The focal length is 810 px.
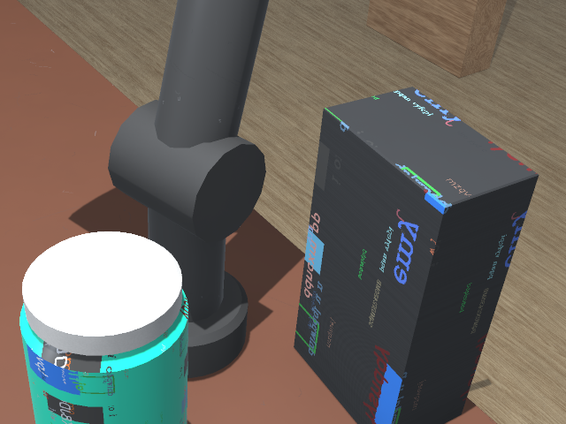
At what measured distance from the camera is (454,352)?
17.10 inches

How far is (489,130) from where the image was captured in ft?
8.211

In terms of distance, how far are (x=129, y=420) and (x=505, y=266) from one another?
20.0 cm

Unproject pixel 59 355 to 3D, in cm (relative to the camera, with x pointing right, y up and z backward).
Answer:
(-9.1, -5.8, -33.1)

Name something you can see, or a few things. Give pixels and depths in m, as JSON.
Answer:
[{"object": "box", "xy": [405, 255], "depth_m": 0.387}, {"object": "jar", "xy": [106, 332], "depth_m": 0.321}]

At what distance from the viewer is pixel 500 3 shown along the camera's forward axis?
2688 millimetres

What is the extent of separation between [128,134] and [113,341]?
0.141m

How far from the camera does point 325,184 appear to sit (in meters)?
0.433

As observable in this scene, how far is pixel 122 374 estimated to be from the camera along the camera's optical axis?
33.3 cm

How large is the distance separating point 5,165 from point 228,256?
0.208 meters

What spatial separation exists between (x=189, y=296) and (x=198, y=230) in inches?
2.56

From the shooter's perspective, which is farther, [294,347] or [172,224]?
[294,347]

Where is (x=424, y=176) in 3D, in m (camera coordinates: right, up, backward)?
(0.065, 0.016, -0.370)

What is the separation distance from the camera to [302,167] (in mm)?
2249

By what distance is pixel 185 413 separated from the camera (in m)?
0.392

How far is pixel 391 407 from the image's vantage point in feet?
1.430

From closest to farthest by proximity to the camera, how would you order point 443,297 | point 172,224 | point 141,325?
point 141,325, point 443,297, point 172,224

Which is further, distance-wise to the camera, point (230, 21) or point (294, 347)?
point (294, 347)
